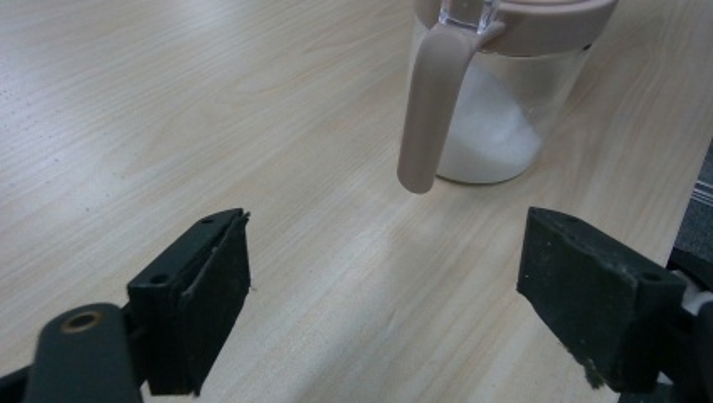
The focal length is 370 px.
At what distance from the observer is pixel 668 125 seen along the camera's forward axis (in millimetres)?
231

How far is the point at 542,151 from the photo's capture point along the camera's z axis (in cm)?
21.5

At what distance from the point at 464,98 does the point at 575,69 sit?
0.161ft

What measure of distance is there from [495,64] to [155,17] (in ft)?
1.023

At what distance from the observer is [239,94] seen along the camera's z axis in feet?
0.816

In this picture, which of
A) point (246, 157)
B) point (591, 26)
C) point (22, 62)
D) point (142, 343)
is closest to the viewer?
point (142, 343)

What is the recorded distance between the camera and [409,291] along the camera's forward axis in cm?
16.0

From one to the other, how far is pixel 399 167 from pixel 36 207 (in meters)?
0.187

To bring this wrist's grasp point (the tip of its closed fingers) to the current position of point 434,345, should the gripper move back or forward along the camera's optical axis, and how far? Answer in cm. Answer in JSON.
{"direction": "forward", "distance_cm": 3.2}

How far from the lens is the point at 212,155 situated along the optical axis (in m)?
0.212

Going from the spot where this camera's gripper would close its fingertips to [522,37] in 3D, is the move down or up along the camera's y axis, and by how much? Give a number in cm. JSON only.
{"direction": "up", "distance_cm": 6.7}

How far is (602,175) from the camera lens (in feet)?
0.667

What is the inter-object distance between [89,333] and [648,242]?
218 mm

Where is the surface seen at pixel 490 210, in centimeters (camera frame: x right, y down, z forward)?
(6.9, 0.5, 18.8)

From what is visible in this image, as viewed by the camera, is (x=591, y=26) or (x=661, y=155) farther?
(x=661, y=155)

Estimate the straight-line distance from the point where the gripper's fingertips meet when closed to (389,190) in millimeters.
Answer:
84

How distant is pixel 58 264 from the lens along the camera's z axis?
16.7 cm

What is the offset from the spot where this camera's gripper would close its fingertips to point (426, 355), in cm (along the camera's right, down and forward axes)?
(1.8, 5.3, 3.0)

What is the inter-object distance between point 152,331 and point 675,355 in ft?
0.296

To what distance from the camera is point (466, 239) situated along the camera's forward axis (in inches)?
6.97

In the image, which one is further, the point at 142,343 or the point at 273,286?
the point at 273,286

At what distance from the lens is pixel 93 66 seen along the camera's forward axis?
0.889 ft

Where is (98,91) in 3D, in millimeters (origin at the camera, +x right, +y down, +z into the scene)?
(-179, -77, 251)

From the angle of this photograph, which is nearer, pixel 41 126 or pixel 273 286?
pixel 273 286

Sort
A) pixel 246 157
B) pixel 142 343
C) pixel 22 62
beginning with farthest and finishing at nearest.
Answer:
pixel 22 62 → pixel 246 157 → pixel 142 343

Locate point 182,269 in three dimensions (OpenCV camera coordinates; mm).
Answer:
(-32, 13, 68)

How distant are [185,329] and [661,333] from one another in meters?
0.084
